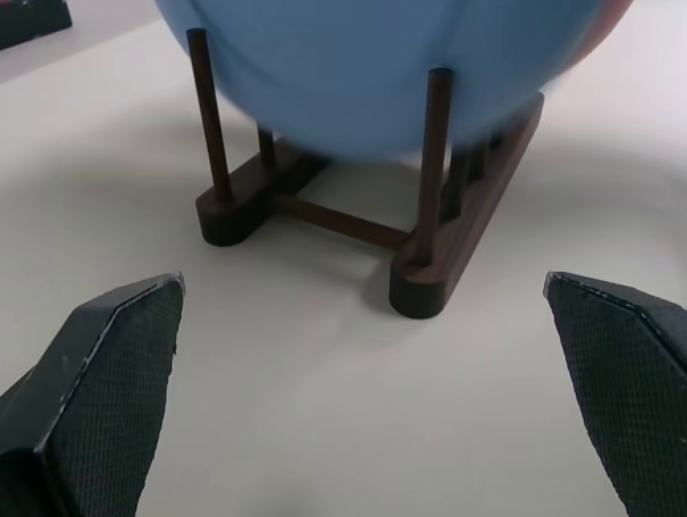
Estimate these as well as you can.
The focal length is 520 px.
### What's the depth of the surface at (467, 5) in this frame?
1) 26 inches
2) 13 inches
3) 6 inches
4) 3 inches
3

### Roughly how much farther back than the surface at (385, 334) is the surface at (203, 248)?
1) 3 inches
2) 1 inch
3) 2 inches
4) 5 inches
3

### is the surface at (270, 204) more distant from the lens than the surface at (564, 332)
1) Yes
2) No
1

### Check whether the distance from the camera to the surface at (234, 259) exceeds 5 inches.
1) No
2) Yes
2

